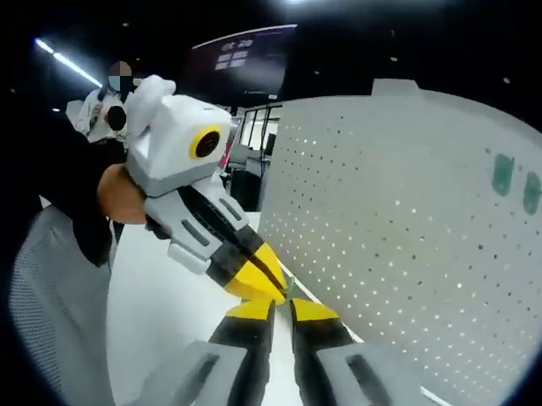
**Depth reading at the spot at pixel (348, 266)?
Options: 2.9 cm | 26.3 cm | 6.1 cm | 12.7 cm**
26.3 cm

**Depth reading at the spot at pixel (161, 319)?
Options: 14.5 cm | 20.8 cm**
20.8 cm

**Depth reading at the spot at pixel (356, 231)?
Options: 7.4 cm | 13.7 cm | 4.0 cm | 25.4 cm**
25.4 cm

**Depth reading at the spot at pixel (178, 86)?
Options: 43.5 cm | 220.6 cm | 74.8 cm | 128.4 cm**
74.8 cm

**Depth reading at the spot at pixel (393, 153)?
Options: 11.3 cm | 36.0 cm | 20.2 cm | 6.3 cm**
20.2 cm

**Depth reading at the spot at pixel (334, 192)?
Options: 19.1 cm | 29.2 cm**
29.2 cm

